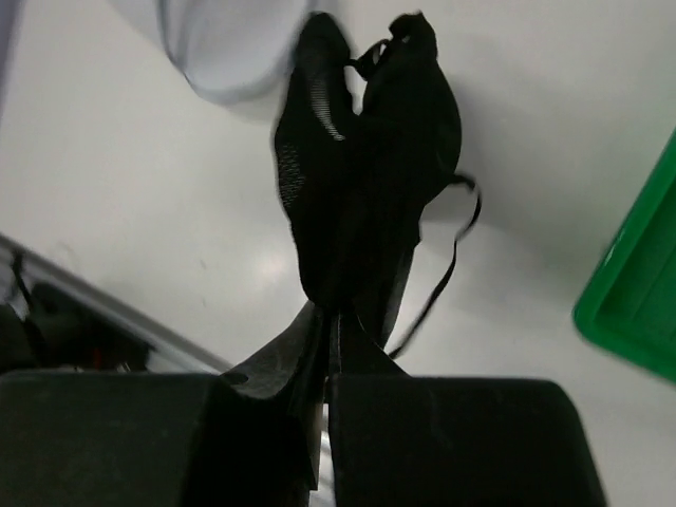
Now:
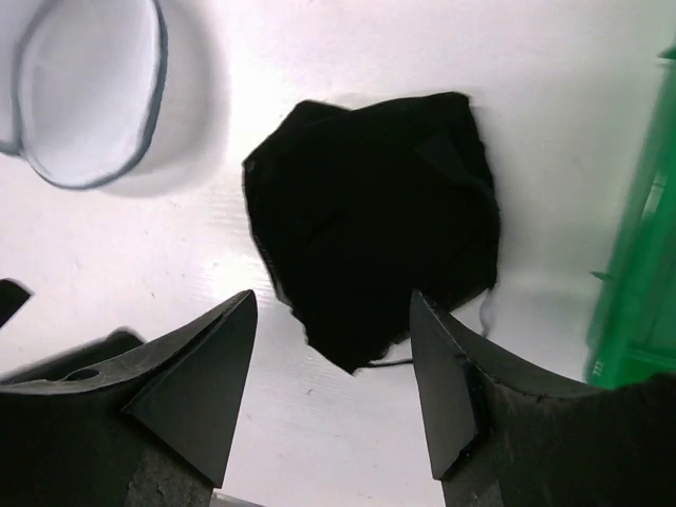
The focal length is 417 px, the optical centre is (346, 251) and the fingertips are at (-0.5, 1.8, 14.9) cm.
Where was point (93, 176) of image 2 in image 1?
[235, 86]
